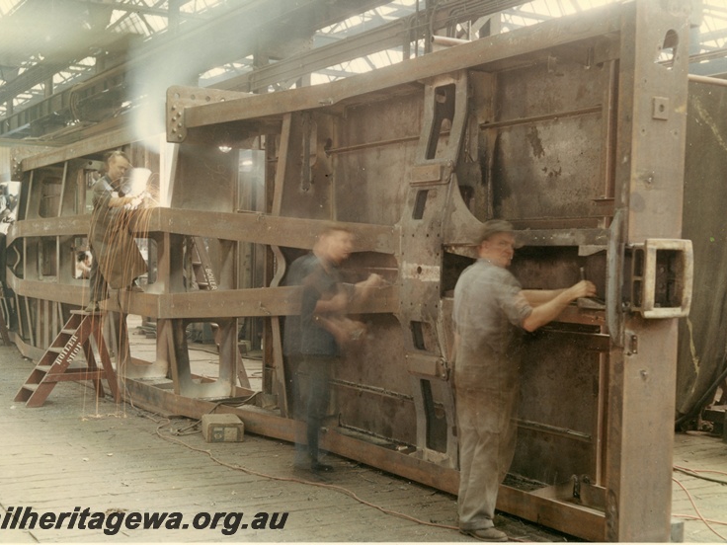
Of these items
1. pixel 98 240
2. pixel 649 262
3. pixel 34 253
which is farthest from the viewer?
pixel 34 253

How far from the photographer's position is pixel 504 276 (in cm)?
458

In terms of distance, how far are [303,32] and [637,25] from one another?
8.79m

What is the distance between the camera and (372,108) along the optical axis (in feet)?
21.5

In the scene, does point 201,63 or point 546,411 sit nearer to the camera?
point 546,411

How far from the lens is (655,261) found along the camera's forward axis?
165 inches

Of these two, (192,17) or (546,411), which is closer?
(546,411)

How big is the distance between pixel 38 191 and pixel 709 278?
893 cm

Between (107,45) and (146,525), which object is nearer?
(146,525)

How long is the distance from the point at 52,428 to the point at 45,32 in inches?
411

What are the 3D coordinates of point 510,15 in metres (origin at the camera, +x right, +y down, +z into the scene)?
(3.38, -5.93, 19.58)

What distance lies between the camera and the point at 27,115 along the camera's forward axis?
20481 mm

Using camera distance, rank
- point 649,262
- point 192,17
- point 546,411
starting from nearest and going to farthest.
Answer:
1. point 649,262
2. point 546,411
3. point 192,17

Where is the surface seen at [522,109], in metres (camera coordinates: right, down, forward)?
(0.98, -1.01, 5.25)

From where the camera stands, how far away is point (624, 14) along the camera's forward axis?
13.9 feet

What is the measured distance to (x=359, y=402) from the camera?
6.70 metres

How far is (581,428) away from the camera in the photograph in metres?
5.00

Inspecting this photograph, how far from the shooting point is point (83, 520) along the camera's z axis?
4671mm

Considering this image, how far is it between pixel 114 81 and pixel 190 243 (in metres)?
7.68

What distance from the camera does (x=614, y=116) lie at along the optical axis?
14.8ft

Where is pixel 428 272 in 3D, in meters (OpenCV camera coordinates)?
(0.41, 0.00, 5.39)

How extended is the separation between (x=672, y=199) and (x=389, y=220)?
2399mm

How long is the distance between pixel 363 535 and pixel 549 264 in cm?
191
